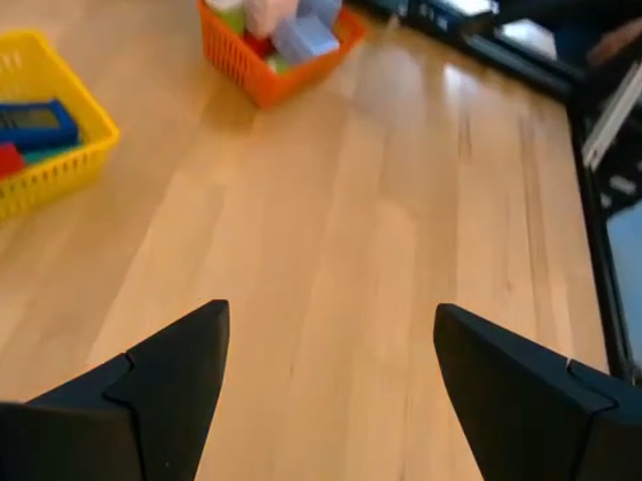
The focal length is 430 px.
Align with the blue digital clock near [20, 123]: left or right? left
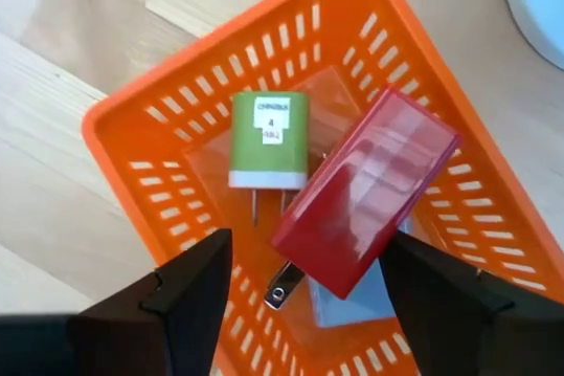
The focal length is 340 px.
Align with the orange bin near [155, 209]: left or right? left
